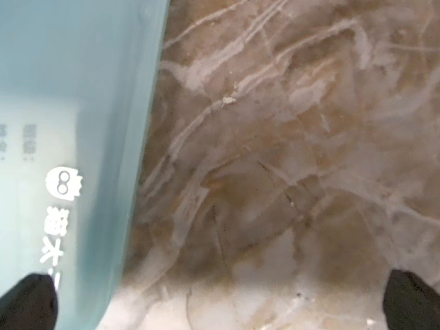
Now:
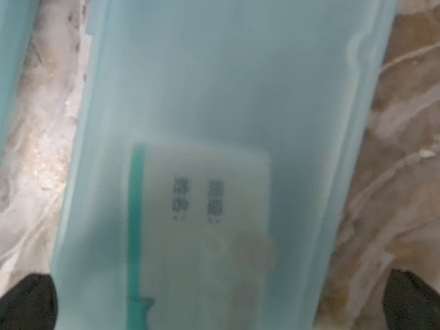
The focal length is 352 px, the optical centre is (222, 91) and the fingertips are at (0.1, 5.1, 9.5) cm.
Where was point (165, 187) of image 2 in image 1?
out of view
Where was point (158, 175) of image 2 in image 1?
out of view
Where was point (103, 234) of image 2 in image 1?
out of view
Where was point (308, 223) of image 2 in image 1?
[110, 156]
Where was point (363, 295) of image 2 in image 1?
[186, 226]
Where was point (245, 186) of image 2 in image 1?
[54, 127]
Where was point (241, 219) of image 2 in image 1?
[52, 155]
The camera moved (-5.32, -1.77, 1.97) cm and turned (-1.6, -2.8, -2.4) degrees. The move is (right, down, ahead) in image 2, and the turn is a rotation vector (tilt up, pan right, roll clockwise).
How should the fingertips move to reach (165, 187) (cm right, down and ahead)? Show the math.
Same point in image 1: out of view, so can't triangulate
Estimated depth ≈ 9.4 cm
Right of the camera ≈ -1.5 cm
Down from the camera ≈ 2.4 cm
Offset = (right, down, depth) - fingertips = (-1.5, 2.4, 9.4) - (0.1, 5.1, 9.5) = (-1.6, -2.7, -0.1) cm
If I closed now, would that point be between the fingertips? no
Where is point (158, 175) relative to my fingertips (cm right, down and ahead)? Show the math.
Same point in image 1: out of view, so can't triangulate
Estimated depth ≈ 9.4 cm
Right of the camera = (x - centre x) * depth / focal length = (158 - 222) * 9.4 / 352 = -1.7 cm
Down from the camera = (y - centre y) * depth / focal length = (175 - 91) * 9.4 / 352 = 2.2 cm
Offset = (right, down, depth) - fingertips = (-1.7, 2.2, 9.4) - (0.1, 5.1, 9.5) = (-1.8, -2.9, -0.1) cm
If I closed now, would that point be between the fingertips? no
